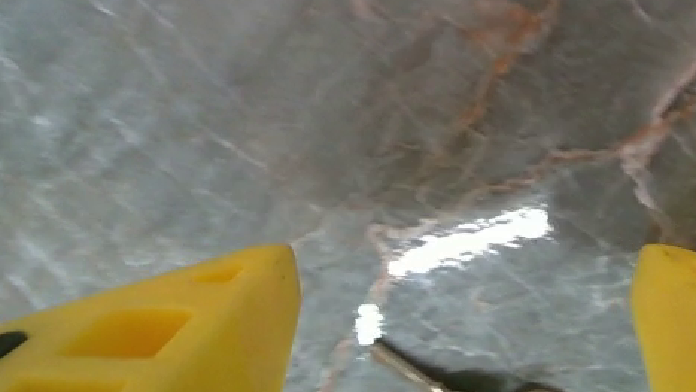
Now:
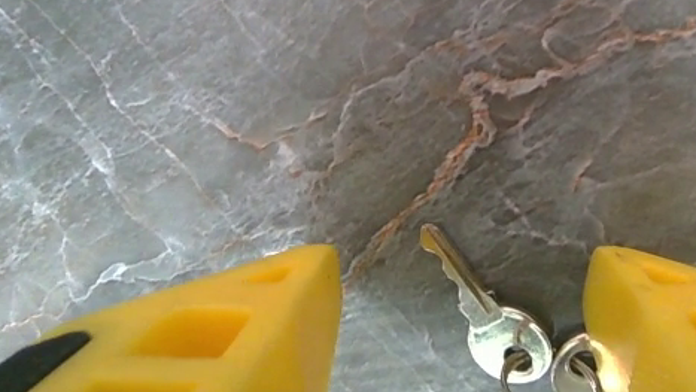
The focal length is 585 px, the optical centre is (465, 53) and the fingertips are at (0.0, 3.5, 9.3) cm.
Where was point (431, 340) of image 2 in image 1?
out of view
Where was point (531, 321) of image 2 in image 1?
out of view
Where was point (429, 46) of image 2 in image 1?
[336, 207]
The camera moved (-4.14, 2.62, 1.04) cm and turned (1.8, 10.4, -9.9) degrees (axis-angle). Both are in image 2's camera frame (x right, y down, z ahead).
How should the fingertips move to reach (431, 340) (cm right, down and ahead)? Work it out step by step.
In image 1: out of view, so can't triangulate
Depth ≈ 9.7 cm
Right of the camera = (x - centre x) * depth / focal length = (431 - 465) * 9.7 / 585 = -0.6 cm
Down from the camera = (y - centre y) * depth / focal length = (340 - 53) * 9.7 / 585 = 4.8 cm
From the fingertips = (right, down, depth) - fingertips = (-0.6, 4.8, 9.7) - (0.0, 3.5, 9.3) = (-0.6, 1.3, 0.4) cm
Would closing now pinch that exact spot? maybe
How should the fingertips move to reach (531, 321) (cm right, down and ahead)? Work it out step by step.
In image 1: out of view, so can't triangulate
Depth ≈ 9.2 cm
Right of the camera = (x - centre x) * depth / focal length = (531 - 465) * 9.2 / 585 = 1.0 cm
Down from the camera = (y - centre y) * depth / focal length = (321 - 53) * 9.2 / 585 = 4.2 cm
From the fingertips = (right, down, depth) - fingertips = (1.0, 4.2, 9.2) - (0.0, 3.5, 9.3) = (1.0, 0.7, -0.1) cm
Would closing now pinch that exact spot? yes
